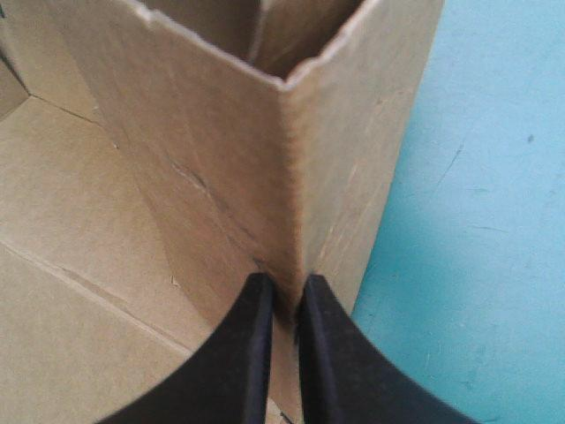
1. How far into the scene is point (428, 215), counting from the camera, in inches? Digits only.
10.0
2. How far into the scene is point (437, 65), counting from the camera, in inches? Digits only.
10.2
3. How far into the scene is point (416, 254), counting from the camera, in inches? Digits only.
10.0
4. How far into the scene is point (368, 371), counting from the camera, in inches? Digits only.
2.9
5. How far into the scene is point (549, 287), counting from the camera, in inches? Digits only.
9.2
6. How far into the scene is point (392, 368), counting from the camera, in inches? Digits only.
3.0
